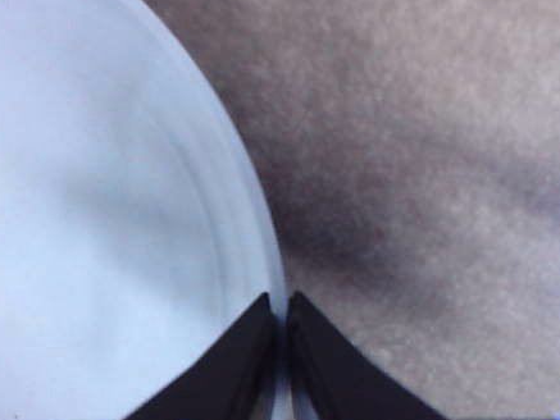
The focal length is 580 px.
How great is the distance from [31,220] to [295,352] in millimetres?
110

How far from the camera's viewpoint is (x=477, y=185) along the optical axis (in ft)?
0.51

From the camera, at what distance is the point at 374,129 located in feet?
0.53

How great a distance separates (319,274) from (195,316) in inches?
1.49

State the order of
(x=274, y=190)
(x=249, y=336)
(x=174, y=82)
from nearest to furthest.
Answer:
(x=249, y=336) → (x=174, y=82) → (x=274, y=190)

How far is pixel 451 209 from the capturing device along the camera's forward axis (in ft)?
0.52

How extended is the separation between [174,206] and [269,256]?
35mm

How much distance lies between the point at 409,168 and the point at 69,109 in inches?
3.87

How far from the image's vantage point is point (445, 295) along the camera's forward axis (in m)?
0.16

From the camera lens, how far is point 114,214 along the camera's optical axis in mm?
171

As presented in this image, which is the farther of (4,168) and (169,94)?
(4,168)

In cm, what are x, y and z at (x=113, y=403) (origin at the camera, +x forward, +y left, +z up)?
(17.7, 5.0, -5.8)

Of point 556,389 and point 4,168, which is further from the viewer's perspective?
point 4,168

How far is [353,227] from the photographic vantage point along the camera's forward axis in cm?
16.7

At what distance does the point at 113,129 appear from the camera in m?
0.17

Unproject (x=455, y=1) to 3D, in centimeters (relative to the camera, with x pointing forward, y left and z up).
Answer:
(15.2, -4.6, 5.5)

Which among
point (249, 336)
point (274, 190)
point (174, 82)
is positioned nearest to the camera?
point (249, 336)

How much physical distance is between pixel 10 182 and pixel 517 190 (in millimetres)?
148

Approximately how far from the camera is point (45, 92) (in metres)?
0.17

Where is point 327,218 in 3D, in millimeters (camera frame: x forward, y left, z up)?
(169, -14, -2)

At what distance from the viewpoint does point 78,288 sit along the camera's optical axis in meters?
0.18

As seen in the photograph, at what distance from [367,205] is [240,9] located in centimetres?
6.9

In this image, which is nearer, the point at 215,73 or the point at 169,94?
the point at 169,94
